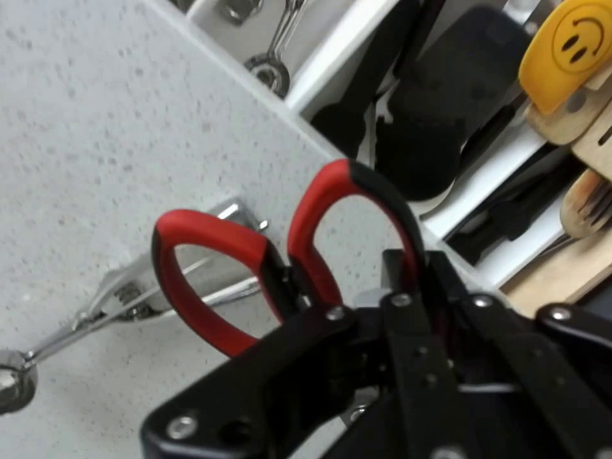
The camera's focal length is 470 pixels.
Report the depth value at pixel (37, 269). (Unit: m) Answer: Approximately 0.288 m.
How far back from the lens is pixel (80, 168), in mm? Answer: Around 260 mm.
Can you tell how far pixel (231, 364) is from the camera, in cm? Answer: I'd say 10.1 cm.
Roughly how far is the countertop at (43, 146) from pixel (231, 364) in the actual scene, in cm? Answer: ~20.7 cm
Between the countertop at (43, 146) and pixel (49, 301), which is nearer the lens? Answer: The countertop at (43, 146) is in front.
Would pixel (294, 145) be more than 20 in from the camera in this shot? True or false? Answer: false
